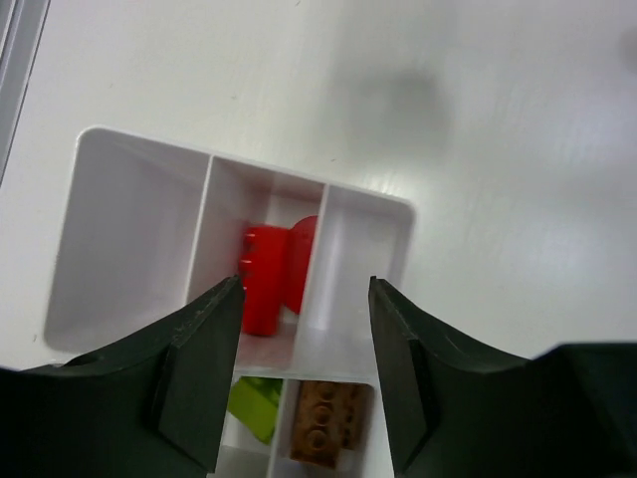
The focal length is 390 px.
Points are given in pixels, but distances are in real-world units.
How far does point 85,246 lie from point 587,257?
294 millimetres

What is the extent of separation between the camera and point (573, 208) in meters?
0.26

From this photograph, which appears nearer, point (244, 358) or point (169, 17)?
point (244, 358)

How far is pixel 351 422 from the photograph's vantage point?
25.7cm

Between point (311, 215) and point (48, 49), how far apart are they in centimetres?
24.9

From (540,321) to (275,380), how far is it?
0.591ft

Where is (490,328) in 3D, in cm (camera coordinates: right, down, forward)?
(11.4, 6.0, 26.4)

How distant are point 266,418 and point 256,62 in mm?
241

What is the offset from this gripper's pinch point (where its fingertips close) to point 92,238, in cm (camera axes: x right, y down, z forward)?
(-9.4, -1.9, 2.0)

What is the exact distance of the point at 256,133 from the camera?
0.28m

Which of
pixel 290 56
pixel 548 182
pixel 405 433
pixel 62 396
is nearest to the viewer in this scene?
pixel 62 396

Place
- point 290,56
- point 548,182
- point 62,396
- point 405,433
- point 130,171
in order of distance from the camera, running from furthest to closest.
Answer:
point 290,56
point 548,182
point 130,171
point 405,433
point 62,396

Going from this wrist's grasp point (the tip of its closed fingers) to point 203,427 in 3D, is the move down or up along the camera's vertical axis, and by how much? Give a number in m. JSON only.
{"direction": "down", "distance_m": 0.032}

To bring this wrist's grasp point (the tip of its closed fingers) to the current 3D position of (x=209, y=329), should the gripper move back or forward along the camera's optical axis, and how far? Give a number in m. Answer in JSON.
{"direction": "back", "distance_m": 0.040}

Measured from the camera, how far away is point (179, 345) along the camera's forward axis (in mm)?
86

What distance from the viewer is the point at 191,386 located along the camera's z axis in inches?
3.70

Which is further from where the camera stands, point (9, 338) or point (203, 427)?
point (9, 338)

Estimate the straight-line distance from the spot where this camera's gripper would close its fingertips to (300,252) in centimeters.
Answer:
9.3

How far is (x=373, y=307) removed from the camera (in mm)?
142

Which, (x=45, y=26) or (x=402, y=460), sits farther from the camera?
(x=45, y=26)

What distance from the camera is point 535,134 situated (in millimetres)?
264

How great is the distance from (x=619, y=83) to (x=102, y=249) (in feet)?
1.08

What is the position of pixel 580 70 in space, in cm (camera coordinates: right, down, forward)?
(17.5, -11.5, 26.2)

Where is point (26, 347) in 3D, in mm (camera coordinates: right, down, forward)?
(-230, 84, 301)

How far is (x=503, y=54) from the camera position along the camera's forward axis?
0.877 ft

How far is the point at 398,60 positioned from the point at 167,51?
6.83 inches

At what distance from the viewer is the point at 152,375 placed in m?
0.07
